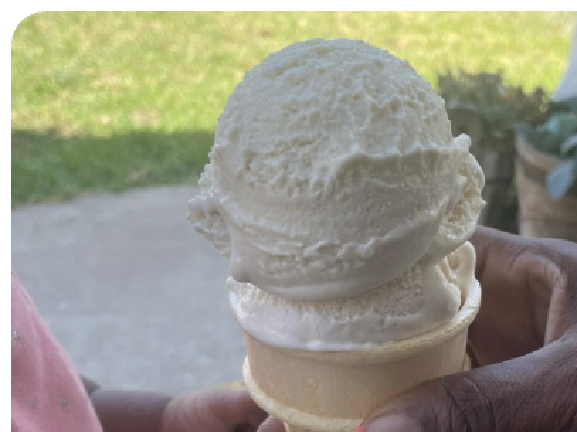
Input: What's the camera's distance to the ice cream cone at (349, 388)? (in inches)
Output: Roughly 10.2 inches from the viewpoint.
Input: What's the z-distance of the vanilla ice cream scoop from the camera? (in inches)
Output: It's about 9.5 inches away.
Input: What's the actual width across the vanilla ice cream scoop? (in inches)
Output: The vanilla ice cream scoop: about 2.3 inches.
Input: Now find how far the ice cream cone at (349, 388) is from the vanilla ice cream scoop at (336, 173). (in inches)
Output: It's about 2.0 inches.
